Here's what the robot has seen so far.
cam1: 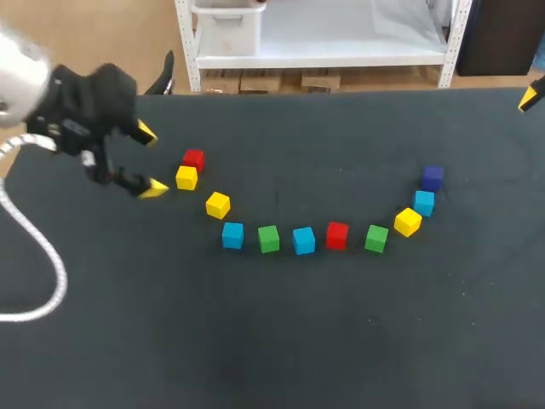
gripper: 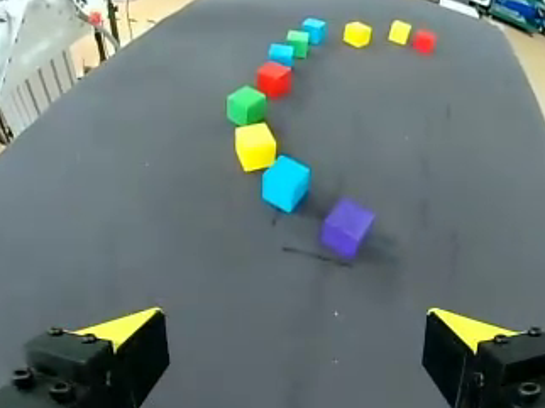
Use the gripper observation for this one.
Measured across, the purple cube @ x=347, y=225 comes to 1.3 inches.
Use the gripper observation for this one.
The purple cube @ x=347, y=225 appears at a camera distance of 10.6 inches.
